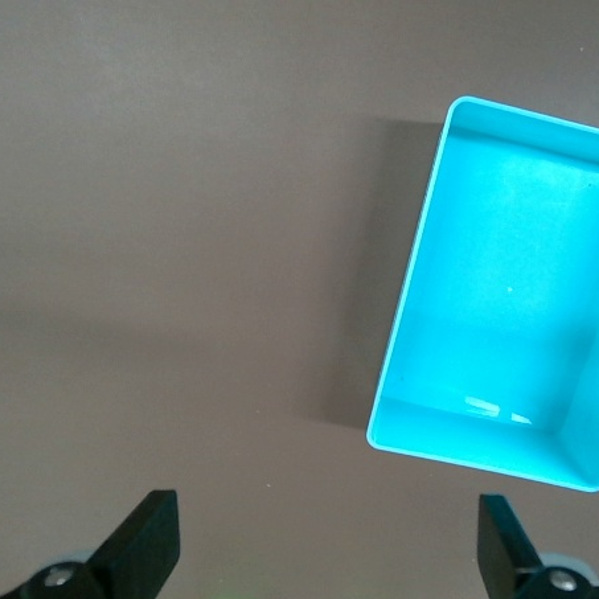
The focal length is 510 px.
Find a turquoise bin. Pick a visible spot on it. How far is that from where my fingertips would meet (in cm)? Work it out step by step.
Where the fingertips would meet: at (333, 505), depth ≈ 16.4 cm
Turquoise bin: at (562, 232), depth ≈ 53.5 cm
Ahead = object depth − fingertip depth = 53.5 − 16.4 = 37.1 cm
Right of the fingertips ≈ 21.6 cm
Down from the fingertips ≈ -15.1 cm
Straight-line distance = √(ahead² + right² + down²) = √(37.1² + 21.6² + (-15.1)²) = 45.5 cm
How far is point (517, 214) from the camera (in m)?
0.531
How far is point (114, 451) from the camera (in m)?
0.605
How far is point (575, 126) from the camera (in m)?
0.410
